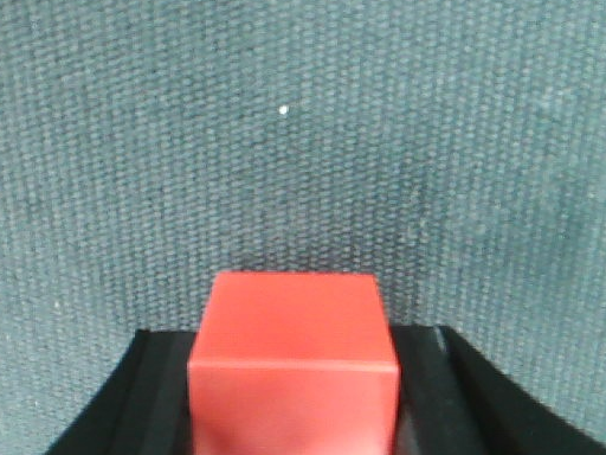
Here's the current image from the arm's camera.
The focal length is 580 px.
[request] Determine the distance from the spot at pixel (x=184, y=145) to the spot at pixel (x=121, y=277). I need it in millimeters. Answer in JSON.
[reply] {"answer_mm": 33}
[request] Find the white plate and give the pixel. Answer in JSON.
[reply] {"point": null}
